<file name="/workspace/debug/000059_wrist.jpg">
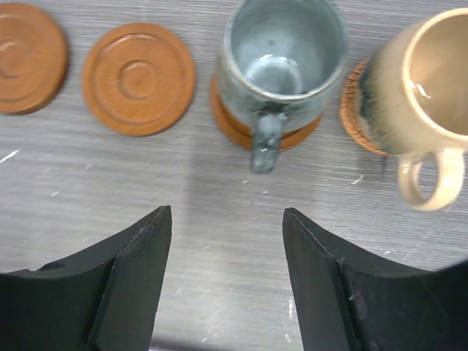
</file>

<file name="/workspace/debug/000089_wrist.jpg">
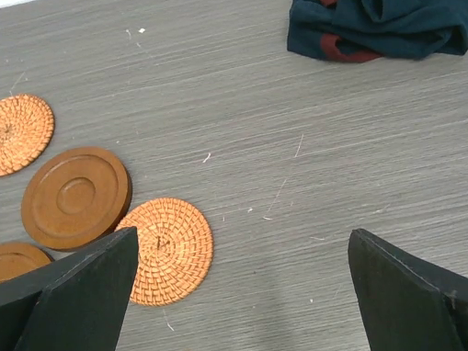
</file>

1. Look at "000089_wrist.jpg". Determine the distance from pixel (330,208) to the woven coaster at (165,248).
6.0in.
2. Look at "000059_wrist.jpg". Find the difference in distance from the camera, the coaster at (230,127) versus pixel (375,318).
8.3in.
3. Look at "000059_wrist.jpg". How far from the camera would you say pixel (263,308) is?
10.6in.
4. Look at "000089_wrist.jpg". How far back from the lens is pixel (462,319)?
2.7in.
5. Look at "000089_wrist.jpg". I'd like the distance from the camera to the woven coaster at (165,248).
12.8in.
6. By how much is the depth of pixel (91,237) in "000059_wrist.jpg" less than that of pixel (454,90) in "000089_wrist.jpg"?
3.3in.
